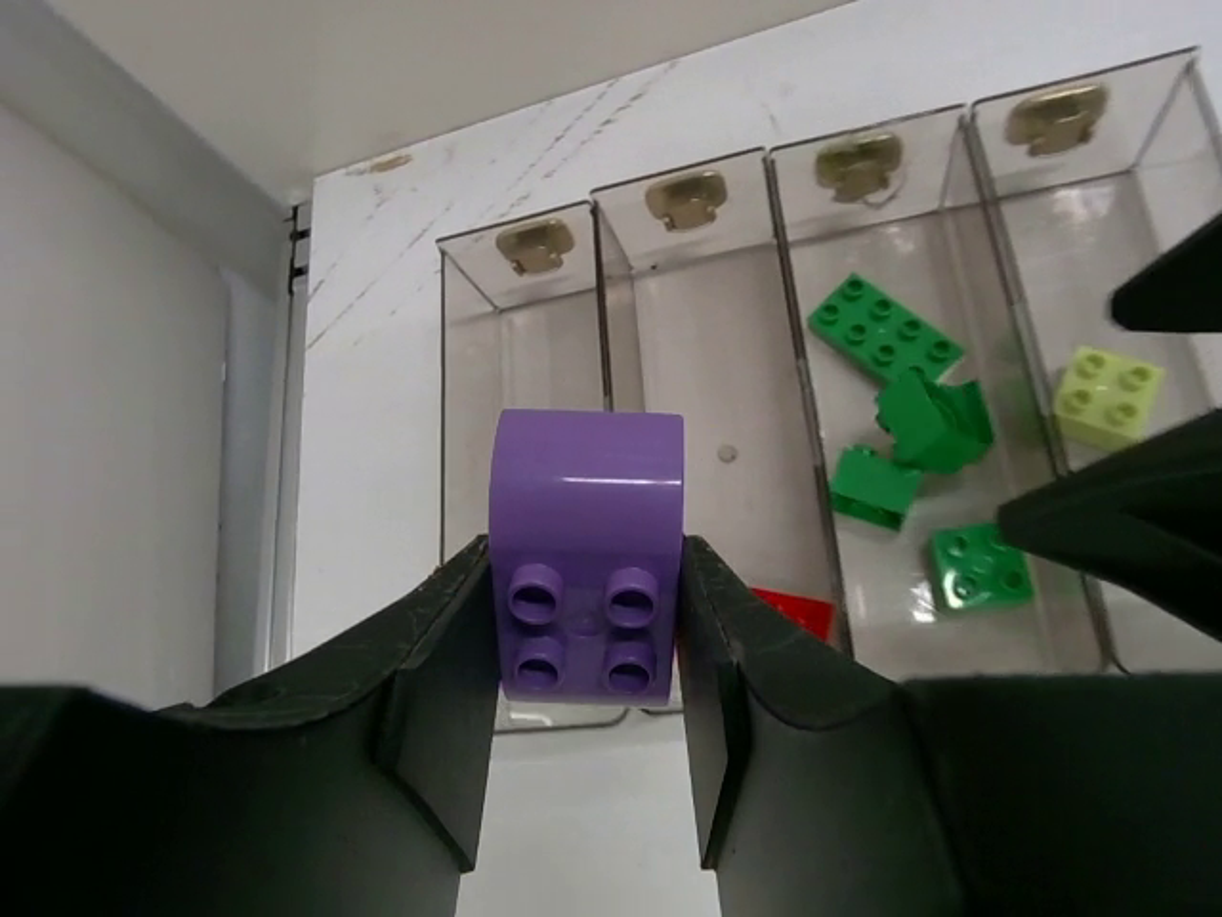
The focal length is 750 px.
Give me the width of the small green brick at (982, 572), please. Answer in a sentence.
Side to side, the width of the small green brick at (982, 572) is about 3.3 centimetres.
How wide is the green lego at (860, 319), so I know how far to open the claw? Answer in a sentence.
The real width of the green lego at (860, 319) is roughly 3.2 centimetres.
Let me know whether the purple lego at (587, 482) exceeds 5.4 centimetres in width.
no
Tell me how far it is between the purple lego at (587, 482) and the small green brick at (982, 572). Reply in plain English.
Straight-line distance, the purple lego at (587, 482) to the small green brick at (982, 572): 21.9 centimetres.
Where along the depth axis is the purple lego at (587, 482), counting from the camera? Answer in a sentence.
The purple lego at (587, 482) appears at a camera distance of 12.0 centimetres.
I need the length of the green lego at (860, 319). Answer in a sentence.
The physical length of the green lego at (860, 319) comes to roughly 6.2 centimetres.
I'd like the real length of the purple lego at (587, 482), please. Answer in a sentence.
The actual length of the purple lego at (587, 482) is close to 5.3 centimetres.
